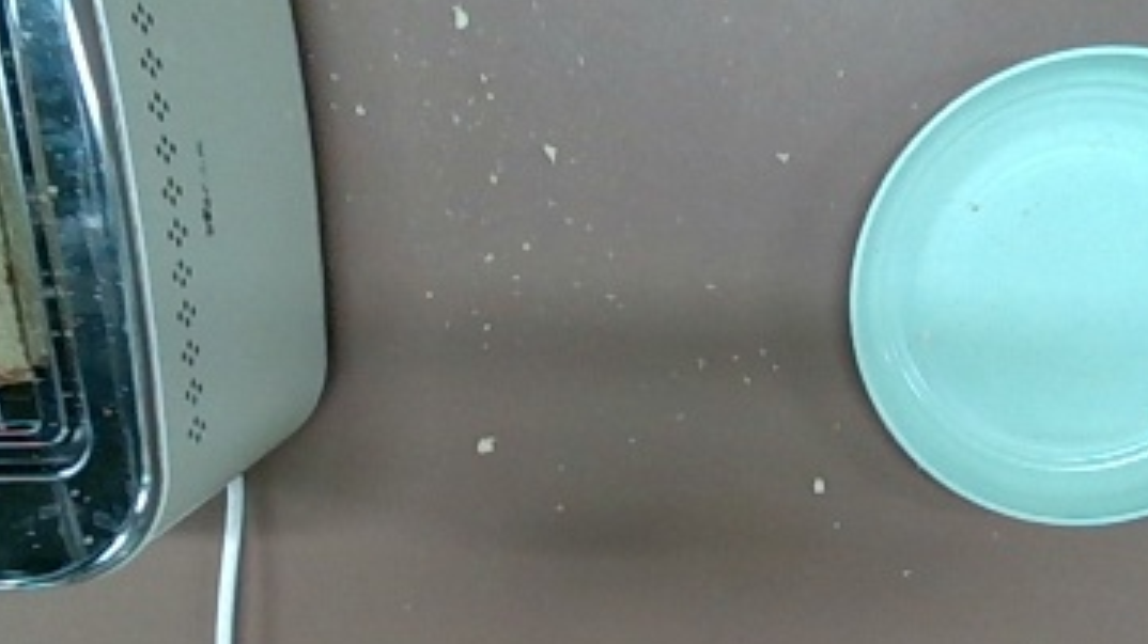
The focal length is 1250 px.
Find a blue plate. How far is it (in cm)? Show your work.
Position in the image: (1095, 293)
Opposite edges: (1096, 49), (1096, 523)
Apparent span = 523 - 49 = 474 px
Real span ≈ 19.9 cm
Distance = focal length * real span / apparent span = 1250 * 19.9 / 474 = 52.5 cm
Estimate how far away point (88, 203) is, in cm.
36.0
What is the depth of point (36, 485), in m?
0.385
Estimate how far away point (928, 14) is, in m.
0.502
